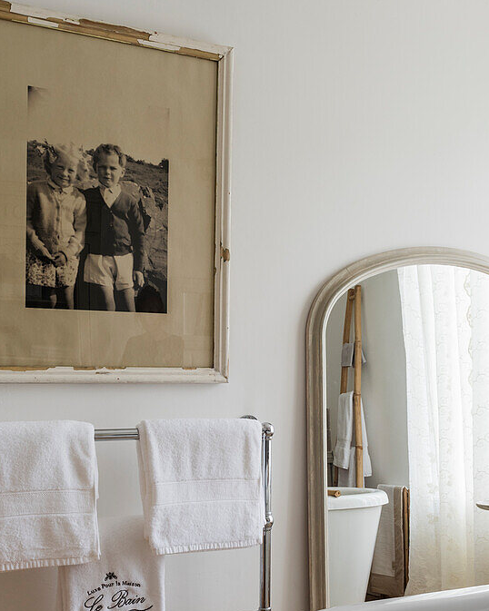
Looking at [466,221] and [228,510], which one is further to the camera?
[466,221]

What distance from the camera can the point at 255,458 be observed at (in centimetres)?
213

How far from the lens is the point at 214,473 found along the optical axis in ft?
6.75

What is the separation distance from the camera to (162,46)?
228cm

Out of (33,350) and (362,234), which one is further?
(362,234)

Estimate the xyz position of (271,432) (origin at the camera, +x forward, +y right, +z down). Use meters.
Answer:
(2.19, 0.07, 0.35)

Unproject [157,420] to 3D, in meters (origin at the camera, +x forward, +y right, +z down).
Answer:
(2.05, -0.22, 0.29)

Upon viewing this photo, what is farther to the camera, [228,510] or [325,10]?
[325,10]

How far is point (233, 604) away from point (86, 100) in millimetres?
1435

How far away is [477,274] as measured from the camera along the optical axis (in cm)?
272

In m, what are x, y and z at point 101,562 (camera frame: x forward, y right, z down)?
(1.93, -0.35, 0.62)

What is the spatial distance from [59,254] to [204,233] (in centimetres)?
41

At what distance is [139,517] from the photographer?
200 cm

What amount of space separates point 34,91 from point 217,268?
2.13 ft

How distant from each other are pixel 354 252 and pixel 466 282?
17.5 inches

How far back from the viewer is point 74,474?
75.0 inches

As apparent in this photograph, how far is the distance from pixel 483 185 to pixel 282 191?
0.78 meters

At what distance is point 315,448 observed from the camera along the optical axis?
234 centimetres

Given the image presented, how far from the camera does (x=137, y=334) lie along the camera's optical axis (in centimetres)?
218

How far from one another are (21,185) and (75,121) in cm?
23

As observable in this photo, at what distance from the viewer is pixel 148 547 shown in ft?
6.49
